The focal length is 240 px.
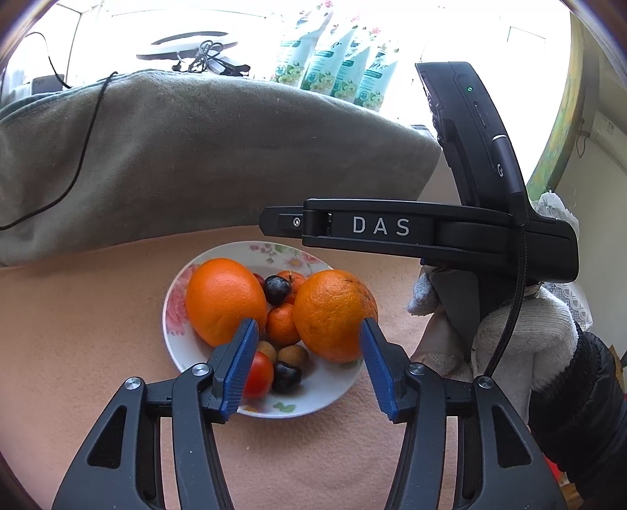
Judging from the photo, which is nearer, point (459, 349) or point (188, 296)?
point (459, 349)

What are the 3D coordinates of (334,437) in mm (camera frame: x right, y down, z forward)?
(20, 137, 150)

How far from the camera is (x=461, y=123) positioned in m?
0.075

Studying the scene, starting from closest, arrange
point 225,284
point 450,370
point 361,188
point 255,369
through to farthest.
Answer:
point 450,370 → point 255,369 → point 225,284 → point 361,188

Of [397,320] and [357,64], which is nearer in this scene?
[397,320]

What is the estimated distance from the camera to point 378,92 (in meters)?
0.402

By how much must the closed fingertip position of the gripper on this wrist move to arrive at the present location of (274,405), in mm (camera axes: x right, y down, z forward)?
(-24, 64, 12)

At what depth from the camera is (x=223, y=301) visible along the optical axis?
0.506 feet

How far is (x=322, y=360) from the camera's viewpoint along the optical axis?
0.192m

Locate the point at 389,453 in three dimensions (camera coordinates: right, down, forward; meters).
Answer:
(0.066, 0.157, 0.142)

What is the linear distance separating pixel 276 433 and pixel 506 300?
170mm

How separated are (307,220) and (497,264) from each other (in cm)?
7.4

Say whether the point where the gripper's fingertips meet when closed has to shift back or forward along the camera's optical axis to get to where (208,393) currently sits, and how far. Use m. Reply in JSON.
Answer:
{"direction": "back", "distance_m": 0.063}

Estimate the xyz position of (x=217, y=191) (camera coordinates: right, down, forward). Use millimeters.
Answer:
(-97, -74, 236)

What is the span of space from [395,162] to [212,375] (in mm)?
359

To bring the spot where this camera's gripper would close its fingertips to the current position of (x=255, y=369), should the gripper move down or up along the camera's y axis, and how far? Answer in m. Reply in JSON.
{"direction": "down", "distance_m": 0.033}

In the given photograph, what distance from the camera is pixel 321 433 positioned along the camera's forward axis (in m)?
0.151

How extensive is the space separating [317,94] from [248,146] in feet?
0.331

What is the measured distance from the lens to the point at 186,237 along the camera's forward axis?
25.3 centimetres

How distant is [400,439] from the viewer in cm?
15.3

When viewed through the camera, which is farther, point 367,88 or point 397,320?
point 367,88

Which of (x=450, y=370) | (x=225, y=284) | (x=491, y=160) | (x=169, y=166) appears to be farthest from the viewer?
(x=169, y=166)

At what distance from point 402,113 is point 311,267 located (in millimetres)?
1351

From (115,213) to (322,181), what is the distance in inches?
9.77

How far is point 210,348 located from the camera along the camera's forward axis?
172mm

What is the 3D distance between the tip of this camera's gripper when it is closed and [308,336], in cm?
3.2

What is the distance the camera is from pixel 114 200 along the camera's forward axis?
166mm
